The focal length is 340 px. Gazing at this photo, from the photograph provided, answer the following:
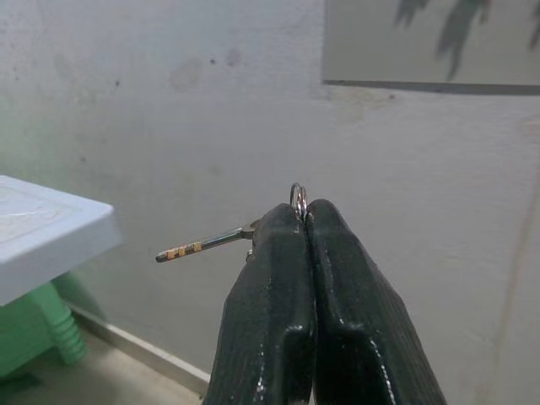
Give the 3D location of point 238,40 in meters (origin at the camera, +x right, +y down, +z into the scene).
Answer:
(-0.047, -0.237, 0.507)

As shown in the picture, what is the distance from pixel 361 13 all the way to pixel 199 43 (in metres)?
0.261

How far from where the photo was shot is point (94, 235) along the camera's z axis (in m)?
0.383

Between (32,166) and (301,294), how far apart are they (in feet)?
3.593

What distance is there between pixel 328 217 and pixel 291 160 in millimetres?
459

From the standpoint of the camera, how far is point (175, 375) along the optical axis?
96.7 cm

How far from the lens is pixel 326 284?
0.209 feet

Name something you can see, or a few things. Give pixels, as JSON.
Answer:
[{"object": "thin metal key", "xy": [202, 245]}]

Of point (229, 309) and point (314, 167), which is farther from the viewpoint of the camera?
point (314, 167)

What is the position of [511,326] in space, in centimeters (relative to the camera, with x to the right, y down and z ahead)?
(33.3, 17.5, 47.1)

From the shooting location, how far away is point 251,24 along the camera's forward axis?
0.487 meters

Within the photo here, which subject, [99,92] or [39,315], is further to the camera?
[39,315]

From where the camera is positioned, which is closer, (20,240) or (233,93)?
(20,240)

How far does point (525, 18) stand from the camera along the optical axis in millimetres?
340

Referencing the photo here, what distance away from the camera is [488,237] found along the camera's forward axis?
1.442ft

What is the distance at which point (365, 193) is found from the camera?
1.630ft

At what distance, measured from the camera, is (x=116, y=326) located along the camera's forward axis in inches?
40.41

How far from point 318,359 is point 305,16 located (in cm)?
46.9
